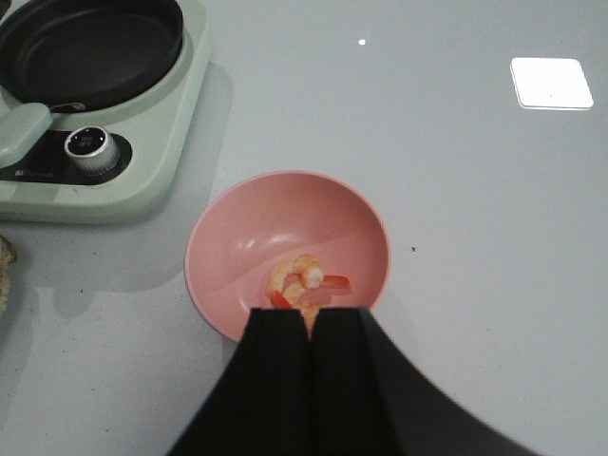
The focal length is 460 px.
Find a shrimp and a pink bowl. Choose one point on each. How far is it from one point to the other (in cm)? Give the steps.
Shrimp: pixel (302, 281), depth ≈ 33.2 cm
Pink bowl: pixel (237, 247), depth ≈ 33.9 cm
Gap in the image plane ≈ 5.3 cm
Depth gap = 33.9 - 33.2 = 0.7 cm
Distance = √(gap in the image plane² + depth gap²) = √(5.3² + 0.7²) = 5.3 cm
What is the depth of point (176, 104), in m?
0.373
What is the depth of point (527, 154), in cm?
40.9
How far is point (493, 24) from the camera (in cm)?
51.0
